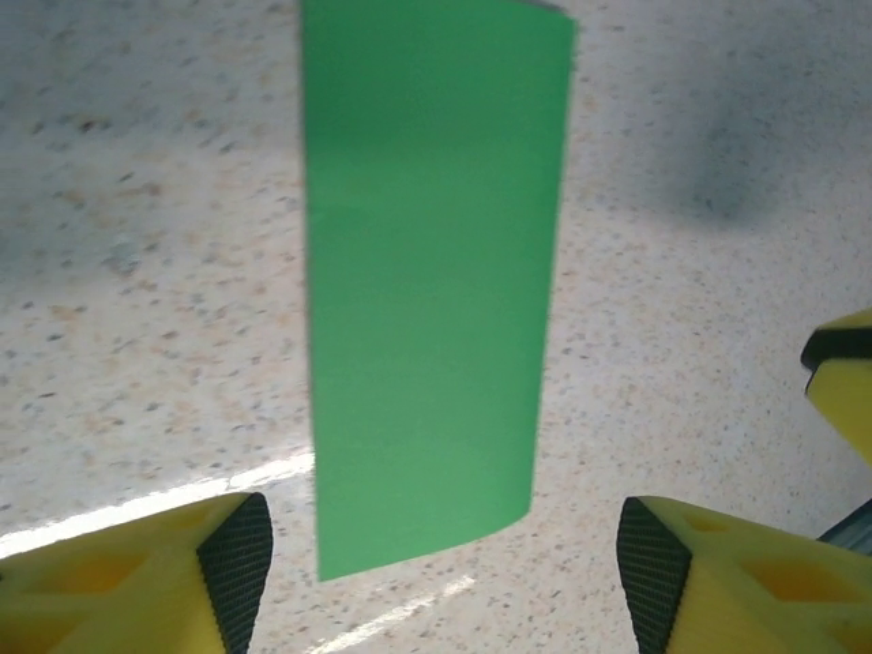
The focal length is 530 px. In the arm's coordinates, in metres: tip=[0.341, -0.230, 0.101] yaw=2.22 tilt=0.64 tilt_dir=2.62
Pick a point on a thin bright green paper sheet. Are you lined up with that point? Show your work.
Thin bright green paper sheet: pixel (433, 98)
Going straight down, the gripper lands at: (284, 379)
Gap right in the image ≈ 0.053 m
Gap up in the image ≈ 0.086 m
Image right, in the arm's axes = (cos(yaw), sin(yaw)) = (cos(2.22), sin(2.22)) = (-0.605, 0.797)
Image up, in the arm's axes = (-sin(yaw), cos(yaw)) = (-0.797, -0.605)
Move = gap right · image right + gap up · image up = 0.053 · (-0.605, 0.797) + 0.086 · (-0.797, -0.605) = (-0.101, -0.010) m
Goal = tip + move = (0.341, -0.230) + (-0.101, -0.010) = (0.240, -0.240) m
Length of the move = √((-0.101)² + (-0.010)²) = 0.101 m
Lined up (within 0.02 m)? 0.101 ≥ 0.02, so no
